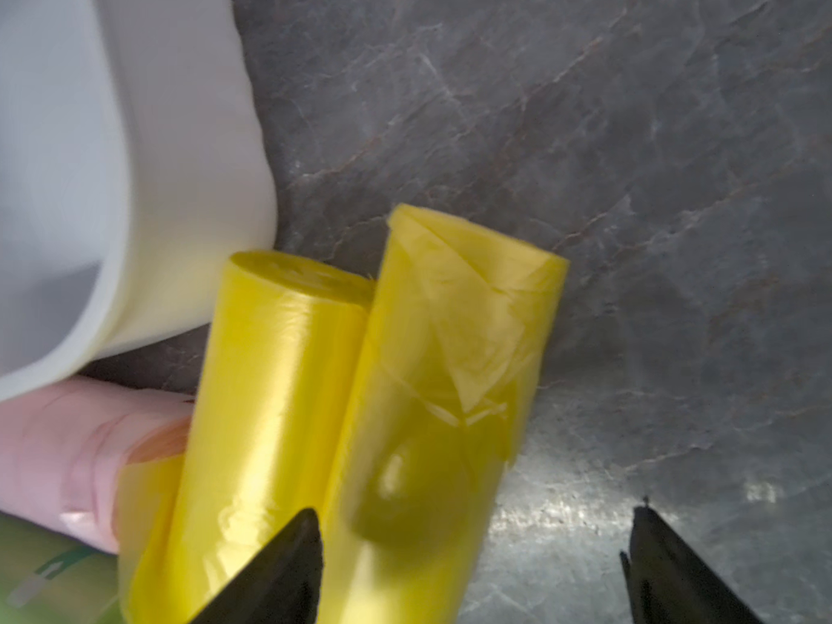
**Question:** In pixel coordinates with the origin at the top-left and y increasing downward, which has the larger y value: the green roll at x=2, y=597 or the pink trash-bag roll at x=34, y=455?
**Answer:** The green roll

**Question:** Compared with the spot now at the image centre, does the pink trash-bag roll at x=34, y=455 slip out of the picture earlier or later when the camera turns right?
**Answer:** Earlier

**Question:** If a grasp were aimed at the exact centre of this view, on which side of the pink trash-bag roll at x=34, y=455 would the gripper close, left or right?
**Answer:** Right

